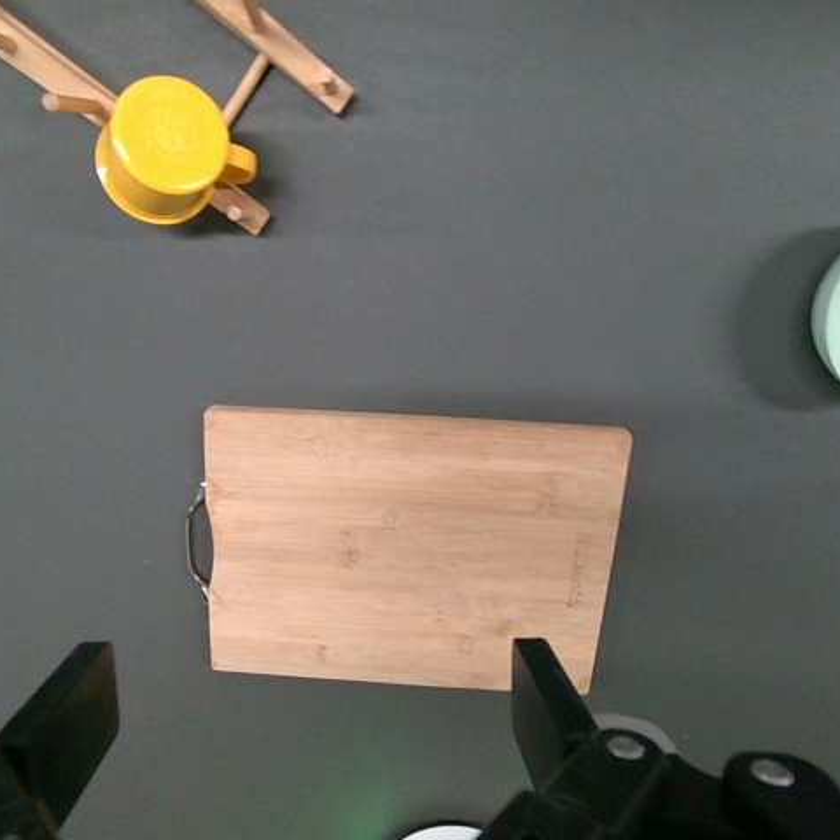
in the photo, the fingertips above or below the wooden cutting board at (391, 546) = Below.
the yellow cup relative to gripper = Left by 101 mm; up by 201 mm; forward by 240 mm.
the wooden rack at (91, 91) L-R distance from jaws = Left by 160 mm.
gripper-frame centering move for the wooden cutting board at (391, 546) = Right by 36 mm; down by 68 mm.
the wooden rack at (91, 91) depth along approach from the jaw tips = 286 mm.
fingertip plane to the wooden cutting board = 382 mm.
